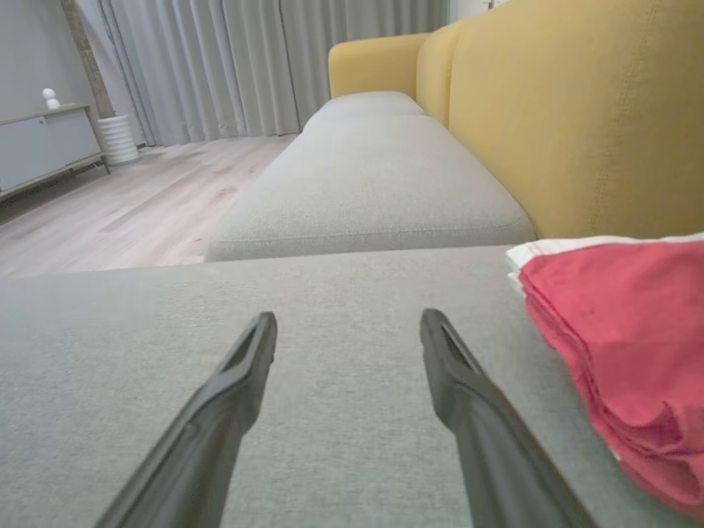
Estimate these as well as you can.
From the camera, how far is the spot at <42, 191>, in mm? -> It's roughly 2515 mm from the lens.
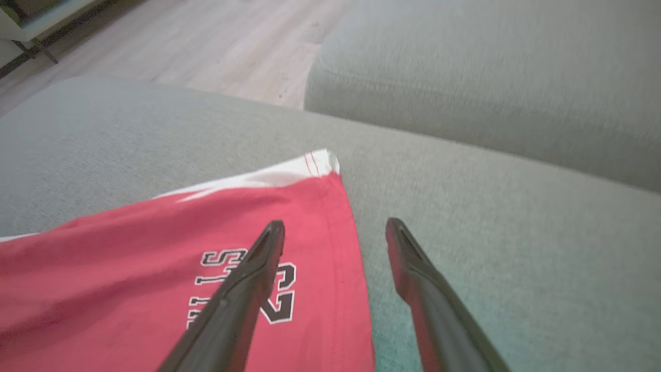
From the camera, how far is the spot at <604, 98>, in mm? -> It's roughly 268 mm from the lens.
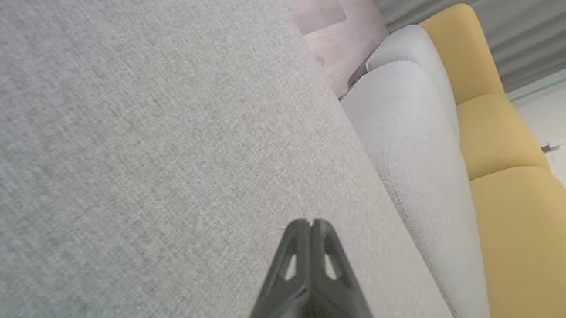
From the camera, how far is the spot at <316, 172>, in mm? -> It's roughly 263 mm from the lens.
